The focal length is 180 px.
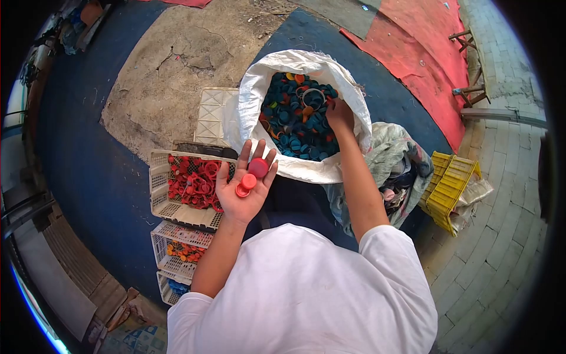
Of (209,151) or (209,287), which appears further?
(209,151)

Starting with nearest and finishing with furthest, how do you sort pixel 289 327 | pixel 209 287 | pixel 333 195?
1. pixel 289 327
2. pixel 209 287
3. pixel 333 195

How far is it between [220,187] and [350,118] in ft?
1.30

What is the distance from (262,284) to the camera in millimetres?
249

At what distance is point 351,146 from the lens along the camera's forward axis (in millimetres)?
428

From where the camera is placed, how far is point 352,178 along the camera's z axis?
0.41 m

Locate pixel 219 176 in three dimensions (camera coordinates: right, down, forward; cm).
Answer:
(-11.4, -0.2, 35.0)

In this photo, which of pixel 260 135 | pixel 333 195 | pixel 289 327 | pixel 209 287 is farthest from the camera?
pixel 333 195

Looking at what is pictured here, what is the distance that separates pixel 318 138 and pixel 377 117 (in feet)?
3.70

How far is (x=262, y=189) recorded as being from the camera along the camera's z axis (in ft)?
1.24

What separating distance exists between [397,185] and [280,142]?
65.7 cm

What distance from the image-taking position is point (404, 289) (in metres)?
0.17

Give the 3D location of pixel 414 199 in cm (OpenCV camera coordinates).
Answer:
(69.3, 11.0, 71.8)

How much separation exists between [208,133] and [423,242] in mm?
2346

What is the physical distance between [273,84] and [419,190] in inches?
32.57

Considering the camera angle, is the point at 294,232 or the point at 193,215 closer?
the point at 294,232

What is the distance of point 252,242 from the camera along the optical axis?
1.227ft

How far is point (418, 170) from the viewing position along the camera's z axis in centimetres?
73.6

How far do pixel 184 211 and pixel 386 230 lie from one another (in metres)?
0.93

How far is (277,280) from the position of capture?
25.7cm

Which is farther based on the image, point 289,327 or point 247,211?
point 247,211

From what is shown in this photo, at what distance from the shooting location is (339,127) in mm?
453

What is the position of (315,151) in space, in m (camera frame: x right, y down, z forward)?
(0.129, -0.088, 0.587)
